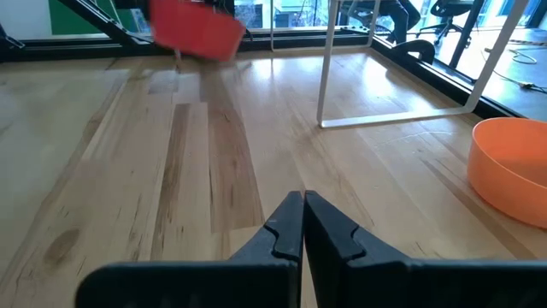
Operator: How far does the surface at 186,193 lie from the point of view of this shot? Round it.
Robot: 26 cm or so.
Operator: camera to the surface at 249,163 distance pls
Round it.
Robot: About 29 cm.
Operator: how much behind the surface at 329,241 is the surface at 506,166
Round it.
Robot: The surface at 506,166 is farther by 22 cm.
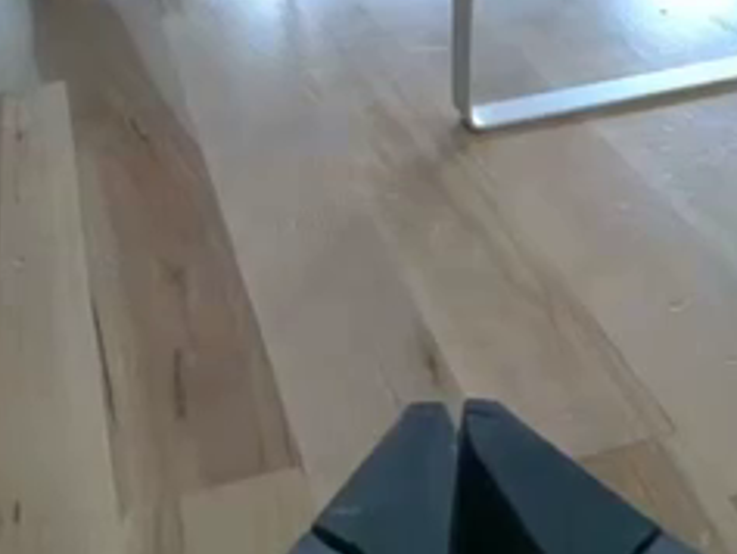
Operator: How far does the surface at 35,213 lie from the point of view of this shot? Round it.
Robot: 34 cm or so.
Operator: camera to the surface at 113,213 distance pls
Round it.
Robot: About 34 cm.
